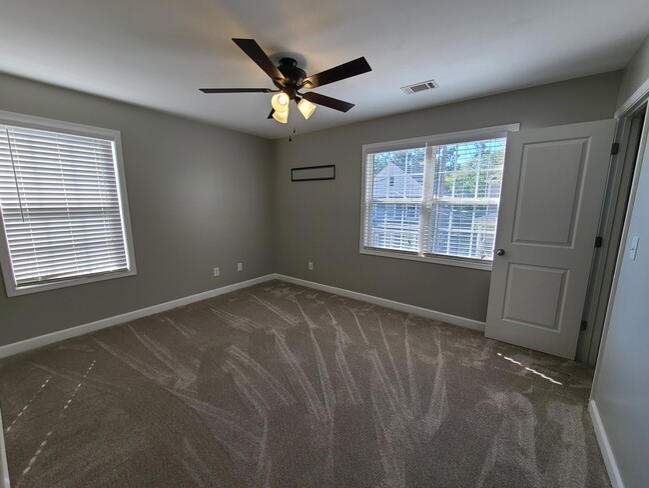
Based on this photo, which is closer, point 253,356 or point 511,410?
point 511,410

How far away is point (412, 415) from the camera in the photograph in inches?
68.8

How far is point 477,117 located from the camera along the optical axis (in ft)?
8.83

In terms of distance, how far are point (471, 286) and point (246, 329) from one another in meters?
2.56

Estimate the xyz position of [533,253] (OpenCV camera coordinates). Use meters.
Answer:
(1.96, 0.09, 2.44)

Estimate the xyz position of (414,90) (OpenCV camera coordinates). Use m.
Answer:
(0.87, -1.47, 2.51)

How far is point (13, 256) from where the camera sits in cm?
237

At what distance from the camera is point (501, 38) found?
1707mm

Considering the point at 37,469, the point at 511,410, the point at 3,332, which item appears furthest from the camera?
the point at 3,332

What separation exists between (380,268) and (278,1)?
2.90 metres

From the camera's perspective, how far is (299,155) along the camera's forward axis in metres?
4.19

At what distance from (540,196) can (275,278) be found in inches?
154

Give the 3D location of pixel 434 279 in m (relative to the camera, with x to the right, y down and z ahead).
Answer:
(1.33, 0.43, 3.14)

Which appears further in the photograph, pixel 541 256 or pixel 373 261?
pixel 373 261

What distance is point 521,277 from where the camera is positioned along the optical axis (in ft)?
8.29

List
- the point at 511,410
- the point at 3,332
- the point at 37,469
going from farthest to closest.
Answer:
the point at 3,332, the point at 511,410, the point at 37,469

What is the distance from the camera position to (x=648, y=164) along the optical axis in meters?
1.45

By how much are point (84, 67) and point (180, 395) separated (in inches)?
105

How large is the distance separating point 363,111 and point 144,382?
11.2ft

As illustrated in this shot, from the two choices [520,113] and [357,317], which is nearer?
[520,113]

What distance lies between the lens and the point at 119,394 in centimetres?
192

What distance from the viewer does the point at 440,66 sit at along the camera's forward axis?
206cm

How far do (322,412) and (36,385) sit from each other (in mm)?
2197
